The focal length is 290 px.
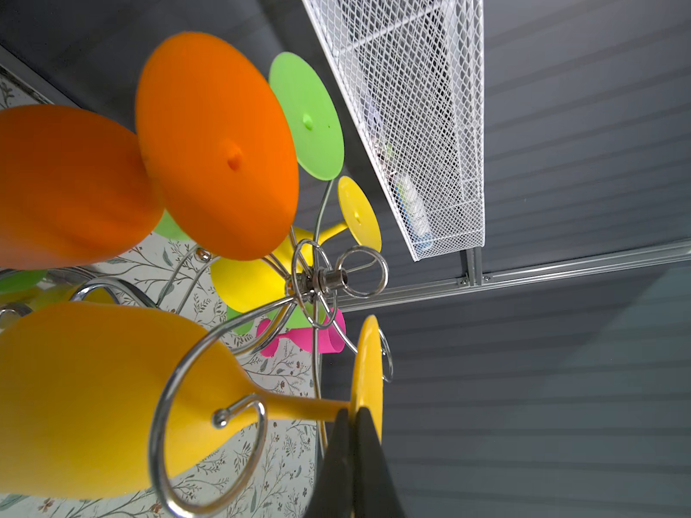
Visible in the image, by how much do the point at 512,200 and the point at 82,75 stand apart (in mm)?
664

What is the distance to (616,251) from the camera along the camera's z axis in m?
0.670

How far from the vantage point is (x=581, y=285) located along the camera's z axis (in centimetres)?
70.3

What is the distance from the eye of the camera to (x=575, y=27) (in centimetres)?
30.1

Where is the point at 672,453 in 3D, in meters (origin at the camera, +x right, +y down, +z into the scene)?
(0.614, 0.342, 0.529)

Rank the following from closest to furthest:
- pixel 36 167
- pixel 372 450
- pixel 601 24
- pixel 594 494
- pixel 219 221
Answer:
pixel 372 450, pixel 219 221, pixel 36 167, pixel 601 24, pixel 594 494

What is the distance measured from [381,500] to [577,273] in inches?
33.81

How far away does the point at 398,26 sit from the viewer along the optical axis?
0.191 meters

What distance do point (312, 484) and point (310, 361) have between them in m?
0.258

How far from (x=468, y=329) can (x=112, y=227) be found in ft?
2.583

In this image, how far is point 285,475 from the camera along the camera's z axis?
607 mm

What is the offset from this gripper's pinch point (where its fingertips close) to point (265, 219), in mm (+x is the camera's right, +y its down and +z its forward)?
(-35, -67, 31)

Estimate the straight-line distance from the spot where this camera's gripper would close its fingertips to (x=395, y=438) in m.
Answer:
0.750

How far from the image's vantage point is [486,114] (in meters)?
0.388

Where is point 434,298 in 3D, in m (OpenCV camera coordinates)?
(0.262, 0.108, 0.844)

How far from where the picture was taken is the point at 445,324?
80.0 centimetres

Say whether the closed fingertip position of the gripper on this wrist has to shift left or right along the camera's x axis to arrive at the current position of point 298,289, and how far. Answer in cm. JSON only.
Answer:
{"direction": "left", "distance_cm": 2.9}

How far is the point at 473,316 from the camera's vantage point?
775 mm

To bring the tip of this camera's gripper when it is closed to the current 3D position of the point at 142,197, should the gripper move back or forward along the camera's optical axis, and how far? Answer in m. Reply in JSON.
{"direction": "forward", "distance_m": 0.053}

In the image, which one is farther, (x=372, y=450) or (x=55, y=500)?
(x=55, y=500)

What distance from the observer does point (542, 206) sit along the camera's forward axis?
0.542 m

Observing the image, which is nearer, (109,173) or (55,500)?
(109,173)

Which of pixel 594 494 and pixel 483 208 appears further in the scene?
pixel 594 494

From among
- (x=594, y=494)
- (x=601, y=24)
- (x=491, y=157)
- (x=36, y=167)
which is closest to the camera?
(x=36, y=167)

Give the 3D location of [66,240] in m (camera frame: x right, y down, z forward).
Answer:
(-0.133, -0.008, 0.142)

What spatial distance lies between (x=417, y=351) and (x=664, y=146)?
61.2 centimetres

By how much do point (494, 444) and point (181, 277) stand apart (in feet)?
2.357
